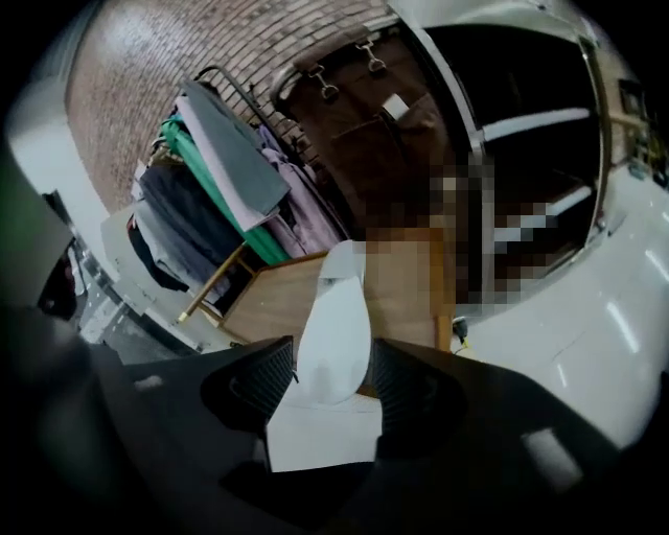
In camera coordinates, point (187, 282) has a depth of 60.3 cm.
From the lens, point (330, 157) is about 31.6 cm away.
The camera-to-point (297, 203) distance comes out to 49.1 cm.
